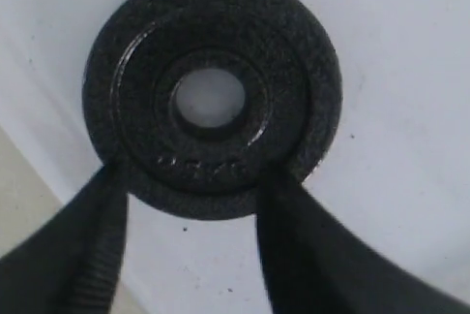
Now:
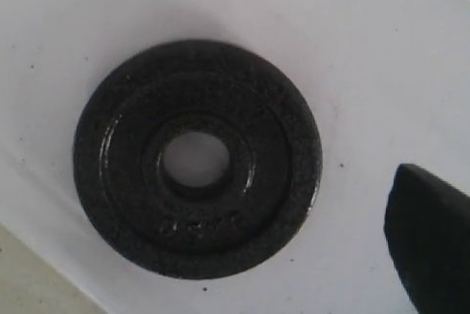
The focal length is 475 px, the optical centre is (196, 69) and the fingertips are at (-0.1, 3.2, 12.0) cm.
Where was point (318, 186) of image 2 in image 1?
[326, 151]
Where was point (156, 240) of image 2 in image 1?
[151, 171]
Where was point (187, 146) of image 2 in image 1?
[203, 83]
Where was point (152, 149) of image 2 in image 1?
[170, 77]
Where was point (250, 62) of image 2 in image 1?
[294, 8]
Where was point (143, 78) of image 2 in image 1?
[180, 0]
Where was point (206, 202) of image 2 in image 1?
[211, 142]
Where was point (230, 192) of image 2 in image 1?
[239, 138]
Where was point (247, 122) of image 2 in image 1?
[273, 71]
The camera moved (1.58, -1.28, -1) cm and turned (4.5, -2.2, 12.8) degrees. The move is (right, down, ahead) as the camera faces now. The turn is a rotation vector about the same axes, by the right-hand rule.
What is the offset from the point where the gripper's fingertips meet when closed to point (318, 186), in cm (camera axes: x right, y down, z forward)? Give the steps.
Match in image 1: (326, 151)
Lens distortion: small
Without the rotation = (326, 151) rotated by (-4.5, 2.2, -12.8) degrees = (367, 157)
Disparity in x = 367 − 318 = 49 px
Pixels from centre = 367 − 196 = 171 px
Depth = (focal length × move right − pixels from centre × move ahead) / disparity = (475 × 1.58 − 171 × (-1)) / 49 = (750.5 − (-171)) / 49 = 921.5 / 49 = 18.8 cm
Right of the camera = (x − centre x) × depth / focal length = (318 − 196) × 18.8 / 475 = 4.8 cm
Down from the camera = (y − centre y) × depth / focal length = (186 − 69) × 18.8 / 475 = 4.6 cm
Offset = (right, down, depth) − fingertips = (4.8, 4.6, 18.8) − (-0.1, 3.2, 12.0) = (4.9, 1.4, 6.8) cm
Is that point where the fingertips would close? no
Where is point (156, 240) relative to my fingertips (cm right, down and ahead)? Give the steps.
Match in image 1: (151, 171)
Lens distortion: small
Without the rotation = (151, 171) rotated by (-4.5, 2.2, -12.8) degrees = (197, 216)
Disparity in x = 197 − 156 = 41 px
Pixels from centre = 197 − 196 = 1 px
Depth = (focal length × move right − pixels from centre × move ahead) / disparity = (475 × 1.58 − 1 × (-1)) / 41 = (750.5 − (-1)) / 41 = 751.5 / 41 = 18.3 cm
Right of the camera = (x − centre x) × depth / focal length = (156 − 196) × 18.3 / 475 = -1.5 cm
Down from the camera = (y − centre y) × depth / focal length = (240 − 69) × 18.3 / 475 = 6.6 cm
Offset = (right, down, depth) − fingertips = (-1.5, 6.6, 18.3) − (-0.1, 3.2, 12.0) = (-1.4, 3.4, 6.3) cm
Is that point where the fingertips would close? no
